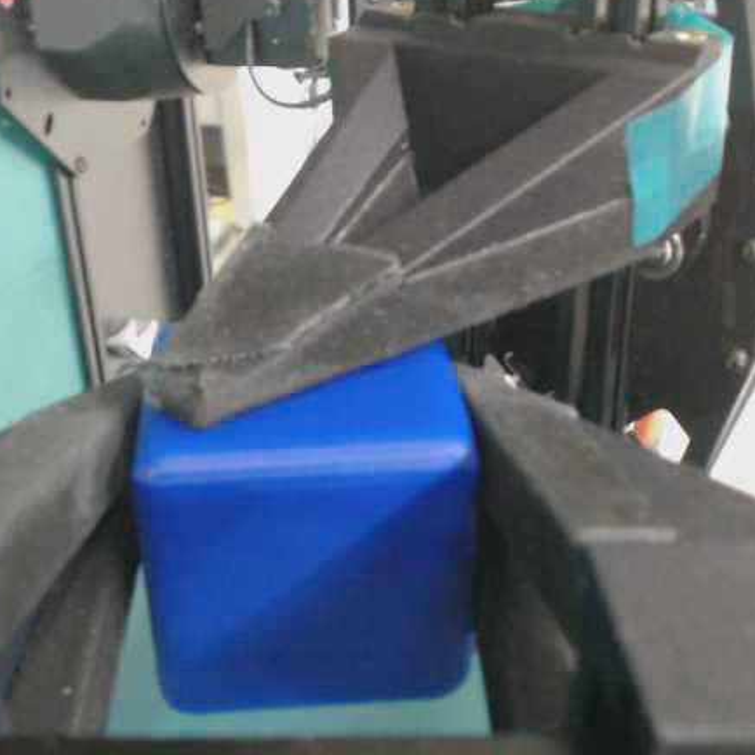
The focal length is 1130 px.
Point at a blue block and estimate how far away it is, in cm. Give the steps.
Pixel: (305, 527)
Opposite edges: (145, 563), (474, 515)
Size in the image = sqrt((474 - 145)**2 + (563 - 515)**2) = 332 px
Actual size ~ 3.7 cm
Distance from the camera = focal length * actual size / size in the image = 1130 * 3.7 / 332 = 12.6 cm
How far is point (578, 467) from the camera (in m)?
0.108
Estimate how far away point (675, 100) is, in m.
0.159
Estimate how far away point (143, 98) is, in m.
0.572
